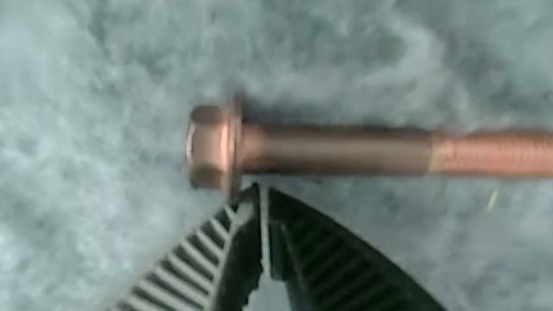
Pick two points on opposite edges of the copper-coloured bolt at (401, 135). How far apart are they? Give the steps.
Actual size ≈ 6.7 cm
Endpoints: (187, 148), (520, 129)
Apparent size = √((520 - 187)² + (148 - 129)²) = 334 px
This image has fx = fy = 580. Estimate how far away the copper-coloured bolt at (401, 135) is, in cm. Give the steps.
Distance from the camera = focal length × actual size / apparent size = 580 × 6.7 / 334 = 11.6 cm
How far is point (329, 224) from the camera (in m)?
0.11
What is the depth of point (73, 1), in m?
0.10
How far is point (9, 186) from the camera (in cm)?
11.9
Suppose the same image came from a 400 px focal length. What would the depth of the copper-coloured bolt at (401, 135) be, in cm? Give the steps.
Distance from the camera = focal length × actual size / apparent size = 400 × 6.7 / 334 = 8.0 cm
